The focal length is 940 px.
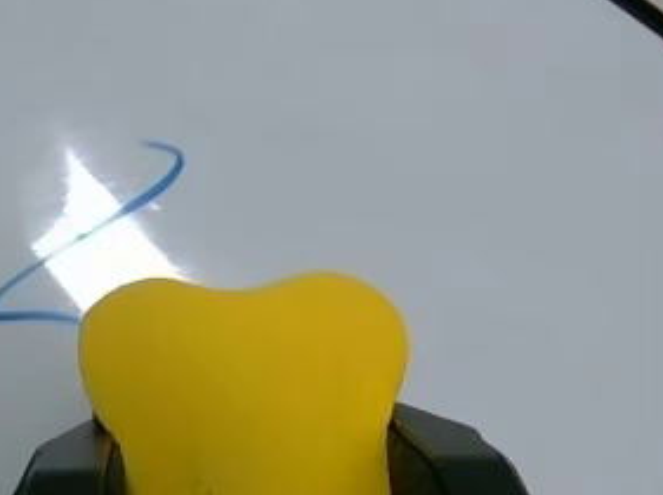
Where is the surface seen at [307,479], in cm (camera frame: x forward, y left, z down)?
(9.0, 0.2, 2.3)

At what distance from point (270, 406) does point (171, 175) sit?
103 mm

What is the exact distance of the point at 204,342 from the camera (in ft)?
0.316

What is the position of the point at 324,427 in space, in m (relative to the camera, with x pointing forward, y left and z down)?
(0.093, 0.001, 0.018)

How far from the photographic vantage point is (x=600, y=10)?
0.704ft

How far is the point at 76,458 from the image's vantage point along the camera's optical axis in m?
0.082

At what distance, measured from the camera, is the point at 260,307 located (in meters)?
0.101

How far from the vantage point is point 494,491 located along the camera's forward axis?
79mm

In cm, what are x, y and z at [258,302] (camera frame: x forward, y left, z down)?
(10.1, 0.8, 0.6)

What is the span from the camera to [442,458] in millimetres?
83

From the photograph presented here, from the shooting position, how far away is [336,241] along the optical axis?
18.4 cm

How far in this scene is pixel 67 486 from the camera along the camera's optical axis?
0.075 meters

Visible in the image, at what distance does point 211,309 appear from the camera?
0.099m
